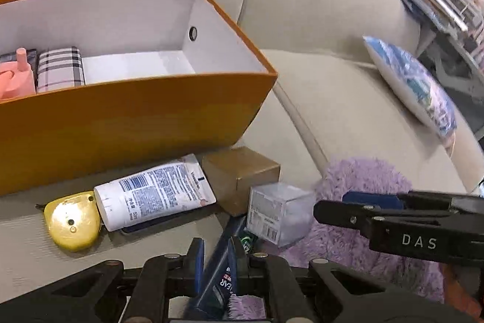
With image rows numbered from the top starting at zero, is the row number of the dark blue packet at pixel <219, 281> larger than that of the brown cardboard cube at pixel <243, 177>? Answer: Yes
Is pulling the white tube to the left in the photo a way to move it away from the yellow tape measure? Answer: No
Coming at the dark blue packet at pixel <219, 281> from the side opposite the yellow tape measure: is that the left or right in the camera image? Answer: Right
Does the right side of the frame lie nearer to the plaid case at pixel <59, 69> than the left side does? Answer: No
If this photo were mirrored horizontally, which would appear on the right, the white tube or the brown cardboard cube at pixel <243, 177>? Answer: The white tube
